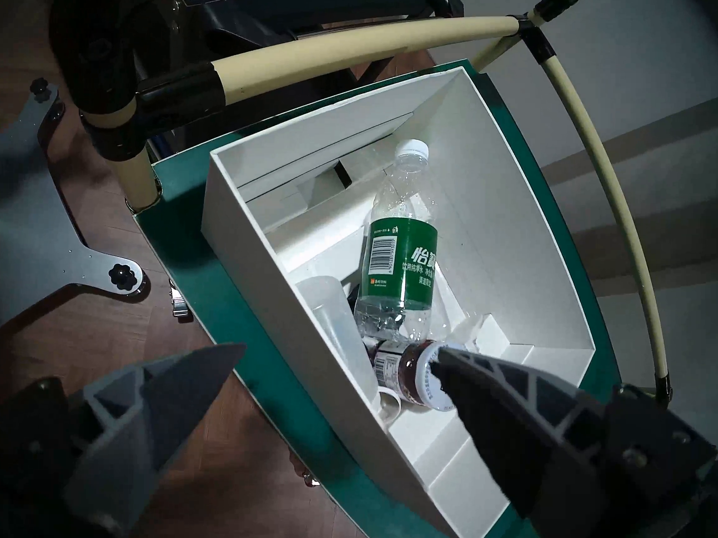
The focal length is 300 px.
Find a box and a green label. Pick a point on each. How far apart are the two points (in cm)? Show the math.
Box: pixel (282, 217), depth ≈ 25.2 cm
Green label: pixel (402, 245), depth ≈ 23.8 cm
Gap in the image plane ≈ 10.0 cm
Depth gap = 25.2 - 23.8 = 1.4 cm
Distance = √(gap in the image plane² + depth gap²) = √(10.0² + 1.4²) = 10.1 cm
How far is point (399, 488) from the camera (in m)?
0.205
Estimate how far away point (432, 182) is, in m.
0.314
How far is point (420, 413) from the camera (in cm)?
27.7
